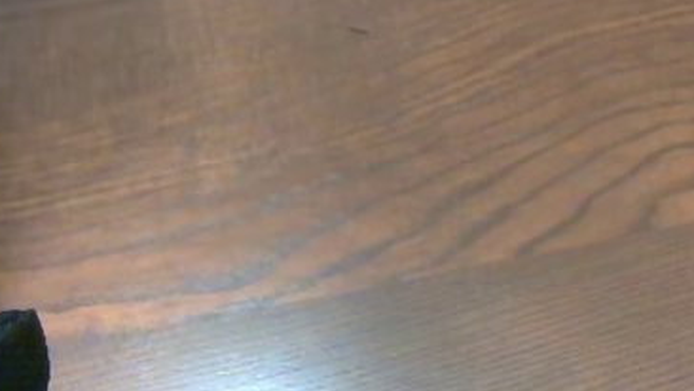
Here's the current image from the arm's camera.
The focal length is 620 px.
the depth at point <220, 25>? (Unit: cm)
36.5 cm
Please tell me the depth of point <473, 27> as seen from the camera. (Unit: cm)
35.1 cm
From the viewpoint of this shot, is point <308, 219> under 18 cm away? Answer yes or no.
no
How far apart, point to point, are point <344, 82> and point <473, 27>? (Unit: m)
0.083 m
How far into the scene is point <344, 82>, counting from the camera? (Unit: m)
0.358 m
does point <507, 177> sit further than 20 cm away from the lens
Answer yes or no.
yes
